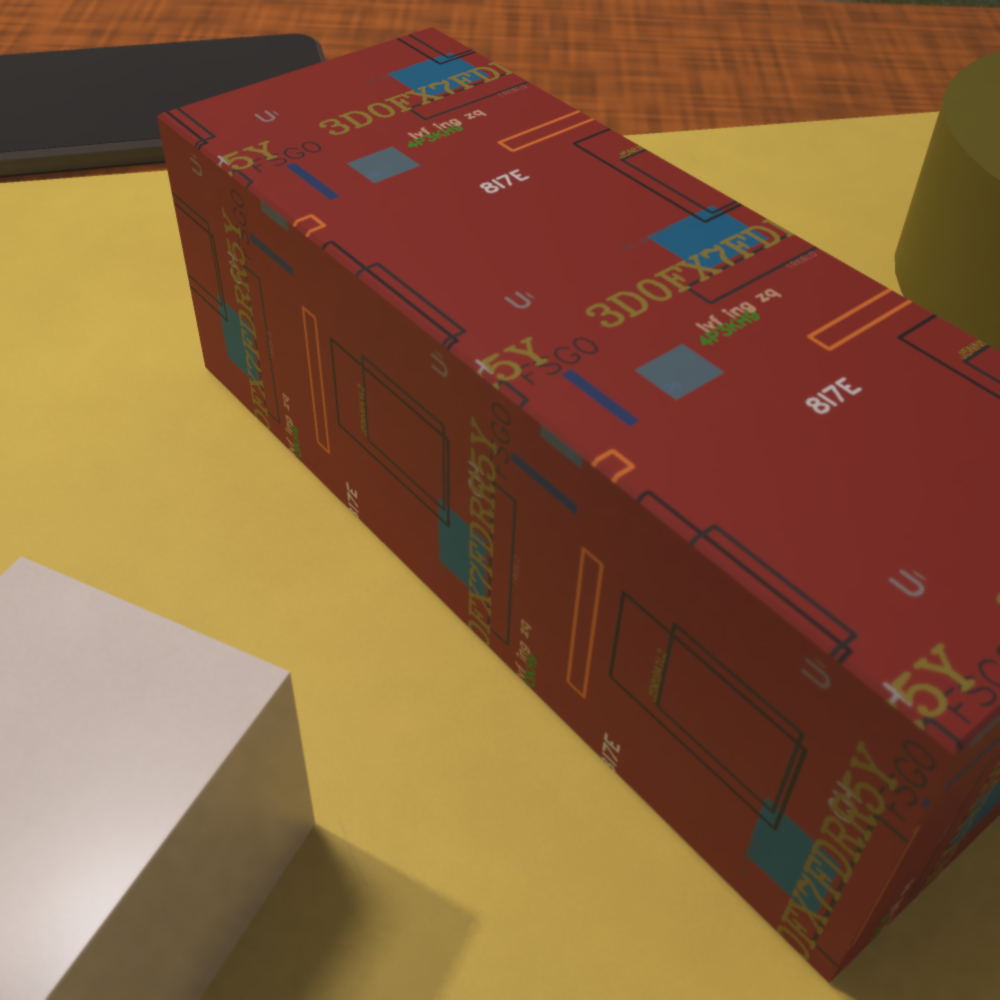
Check the photo: how much farther is pixel (434, 37) than the box near (629, 455)? Use a full sentence.
Answer: The depth gap between the box near (629, 455) and the farther pixel (434, 37) is 100 mm.
How far off is pixel (342, 45) from whoever took this picture? Use a full sentence.
Answer: The estimated depth of pixel (342, 45) from the camera is 432 mm.
Compute the depth of pixel (734, 478) in camera coordinates. Use a full sentence.
Answer: The distance from the camera to pixel (734, 478) comes out to 176 mm.
Tell me which of pixel (135, 808) and pixel (575, 942) sits nearer to the lens. Use a full sentence.
Answer: Looking at pixel (135, 808) and pixel (575, 942), what sits nearer the lens is pixel (135, 808).
What is the depth value of pixel (965, 347)? Tell me briefly.
Answer: Pixel (965, 347) is at a depth of 200 mm.
Estimate the true distance between pixel (135, 808) and the box near (629, 455). Use a full sentence.
Answer: The 3D distance between pixel (135, 808) and the box near (629, 455) comes to 87 mm.
what is distance of pixel (585, 279) to the camera
Tell me briefly.
Answer: Looking through the camera, pixel (585, 279) is about 211 mm away.
How far is pixel (575, 942) to pixel (965, 347)? Tell me briefly.
Answer: The Euclidean distance from pixel (575, 942) to pixel (965, 347) measures 120 mm.
